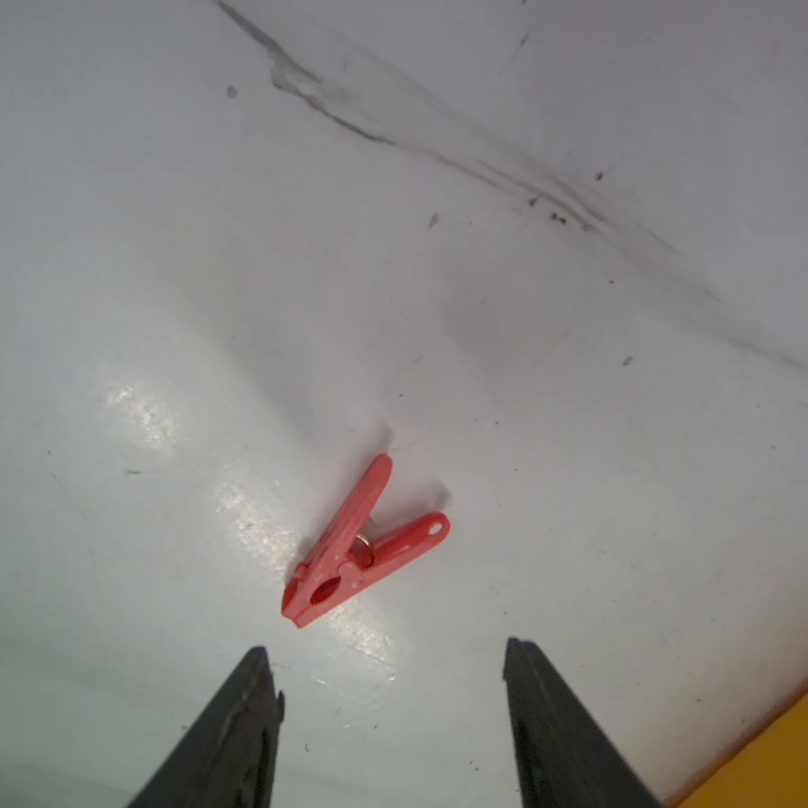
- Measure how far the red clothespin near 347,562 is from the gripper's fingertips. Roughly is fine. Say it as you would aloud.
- two inches
